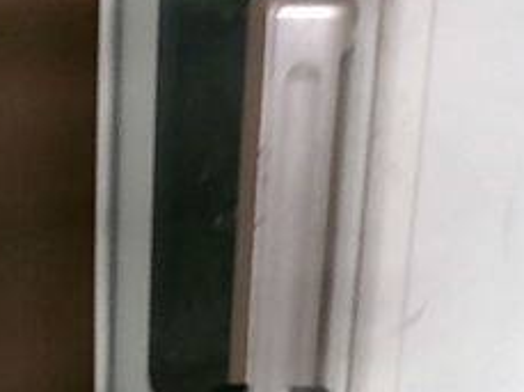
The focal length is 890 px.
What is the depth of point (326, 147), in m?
0.24
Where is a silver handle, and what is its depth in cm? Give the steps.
Pixel: (300, 35)
Edges: (238, 219), (327, 225)
Apparent size = √((327 − 238)² + (225 − 219)²) = 89 px
Physical size ≈ 2.5 cm
Depth = focal length × physical size / apparent size = 890 × 2.5 / 89 = 25.0 cm
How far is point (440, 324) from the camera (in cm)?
26.3
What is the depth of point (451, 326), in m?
0.27
